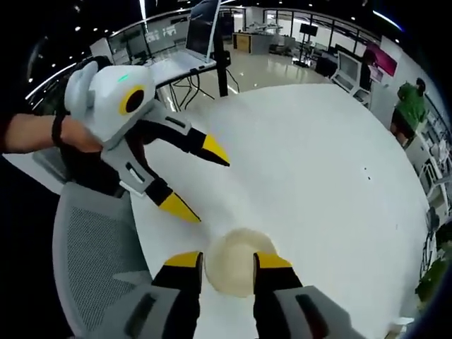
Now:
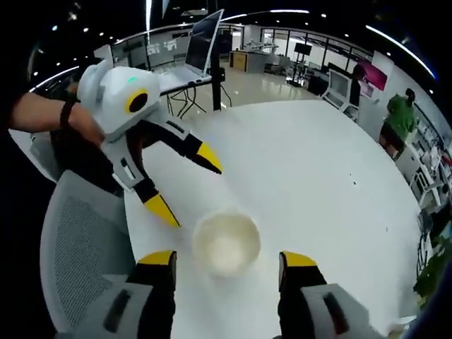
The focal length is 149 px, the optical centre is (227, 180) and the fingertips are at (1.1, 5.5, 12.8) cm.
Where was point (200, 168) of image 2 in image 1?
[207, 161]
